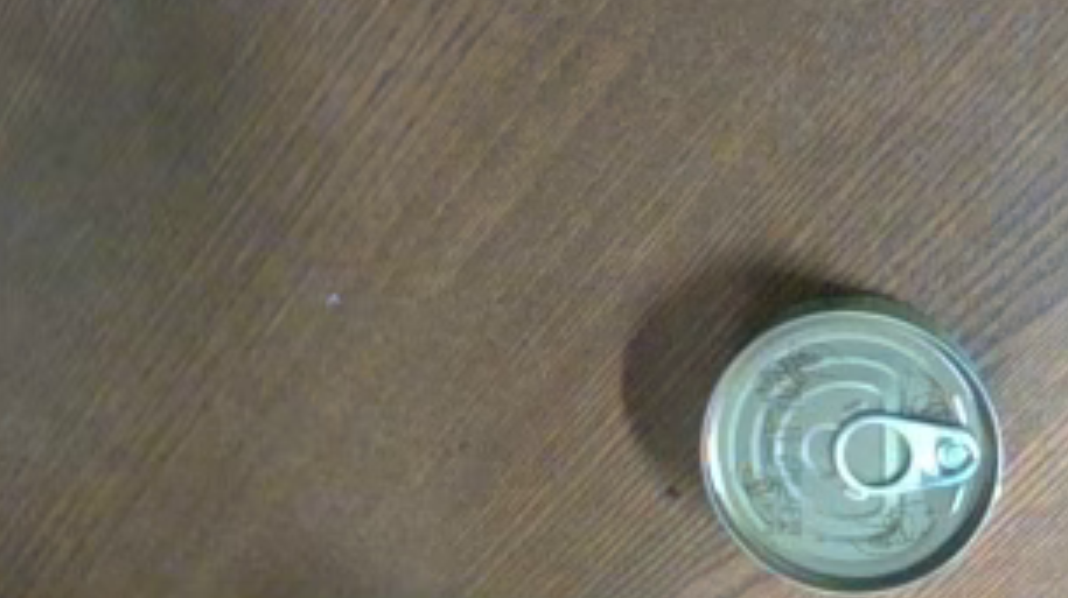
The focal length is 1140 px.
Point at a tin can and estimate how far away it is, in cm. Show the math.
Location: (852, 452)
Opposite edges: (719, 515), (982, 384)
Apparent size = √((982 - 719)² + (515 - 384)²) = 294 px
Actual size ≈ 7.6 cm
Depth = focal length · actual size / apparent size = 1140 · 7.6 / 294 = 29.5 cm
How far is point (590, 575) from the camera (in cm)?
34.6
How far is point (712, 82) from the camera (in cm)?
31.4
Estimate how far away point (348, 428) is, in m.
0.354
